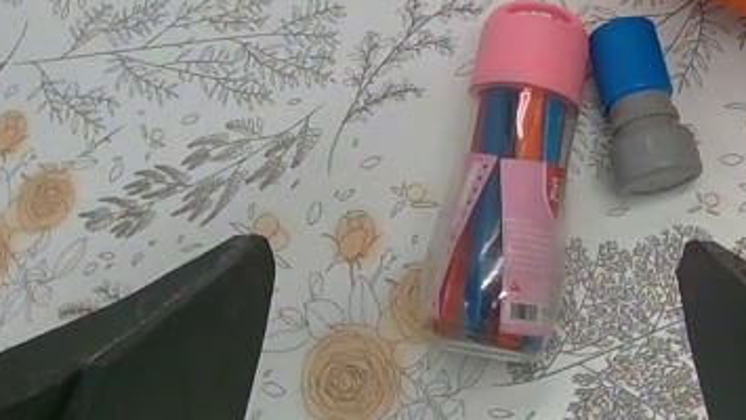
Question: Would a gripper nudging the blue cap at 627,47 straight to the image's vertical midline push it right or left?
Answer: Left

Question: Sorting detections by x descending, would the blue cap at 627,47 come before or after an object sitting exactly at the image centre?
Answer: Before

